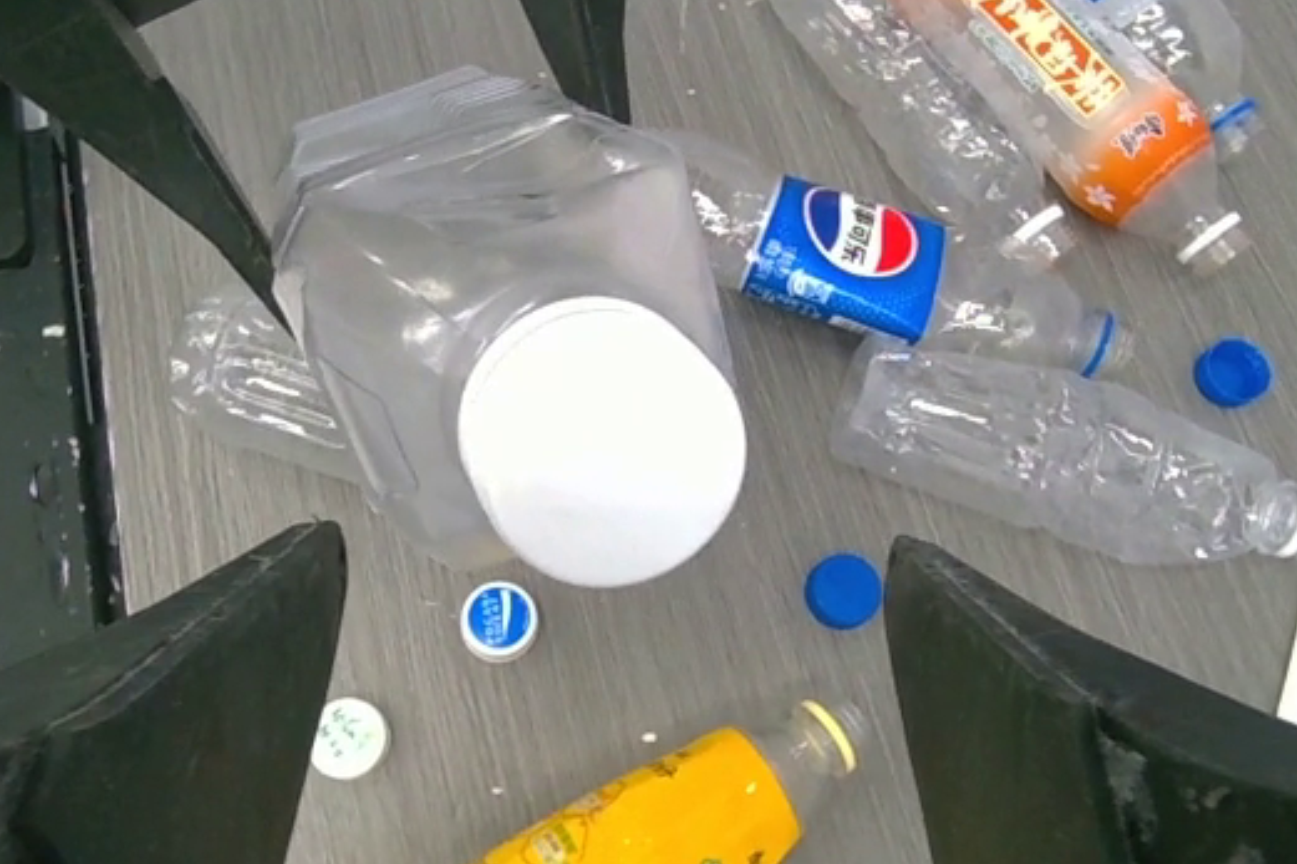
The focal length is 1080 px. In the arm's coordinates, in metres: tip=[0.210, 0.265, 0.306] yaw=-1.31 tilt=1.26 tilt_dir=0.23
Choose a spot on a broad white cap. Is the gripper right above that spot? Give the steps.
Broad white cap: at (601, 439)
Where the gripper would land: (600, 570)
Gap right in the image ≈ -0.001 m
Gap up in the image ≈ 0.017 m
Image right, in the arm's axes = (cos(yaw), sin(yaw)) = (cos(-1.31), sin(-1.31)) = (0.258, -0.966)
Image up, in the arm's axes = (-sin(yaw), cos(yaw)) = (0.966, 0.258)
Move = gap right × image right + gap up × image up = -0.001 × (0.258, -0.966) + 0.017 × (0.966, 0.258) = (0.016, 0.005) m
Goal = tip + move = (0.210, 0.265) + (0.016, 0.005) = (0.226, 0.270) m
Distance to move = √(0.016² + 0.005²) = 0.017 m
Lined up (within 0.02 m)? 0.017 < 0.02, so yes
